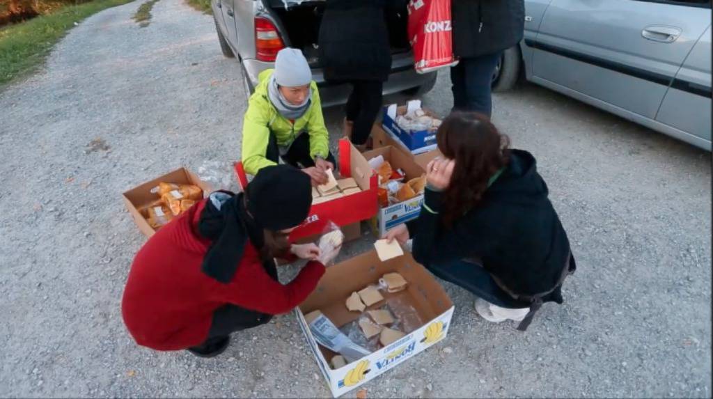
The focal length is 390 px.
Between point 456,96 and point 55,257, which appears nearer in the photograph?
point 55,257

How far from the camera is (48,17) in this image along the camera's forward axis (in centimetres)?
1309

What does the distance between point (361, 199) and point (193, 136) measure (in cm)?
238

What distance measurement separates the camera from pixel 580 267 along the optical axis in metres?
2.31

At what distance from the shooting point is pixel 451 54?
274cm

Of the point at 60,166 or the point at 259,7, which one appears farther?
the point at 60,166

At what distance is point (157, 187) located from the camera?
2.72 metres

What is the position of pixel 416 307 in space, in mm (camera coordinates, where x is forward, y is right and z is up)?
(2164, 326, -591)

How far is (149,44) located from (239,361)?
7.37 m

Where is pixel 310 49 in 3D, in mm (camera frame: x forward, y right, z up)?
(3561, -411, 1350)

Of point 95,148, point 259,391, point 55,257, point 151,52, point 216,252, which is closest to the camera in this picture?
point 216,252

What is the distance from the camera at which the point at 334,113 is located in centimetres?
401

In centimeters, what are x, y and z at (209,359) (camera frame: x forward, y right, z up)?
(195, -72, -79)

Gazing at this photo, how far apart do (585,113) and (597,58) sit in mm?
783

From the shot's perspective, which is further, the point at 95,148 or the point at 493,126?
the point at 95,148

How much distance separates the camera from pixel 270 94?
7.42 feet

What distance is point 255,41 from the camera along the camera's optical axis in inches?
116

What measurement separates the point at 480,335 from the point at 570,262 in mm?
569

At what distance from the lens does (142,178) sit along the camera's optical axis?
3.29 m

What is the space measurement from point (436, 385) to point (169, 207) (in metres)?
1.96

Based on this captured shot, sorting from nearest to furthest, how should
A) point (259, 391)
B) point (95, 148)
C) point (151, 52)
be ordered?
1. point (259, 391)
2. point (95, 148)
3. point (151, 52)

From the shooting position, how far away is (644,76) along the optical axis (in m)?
2.89

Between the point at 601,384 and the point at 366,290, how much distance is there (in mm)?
1175
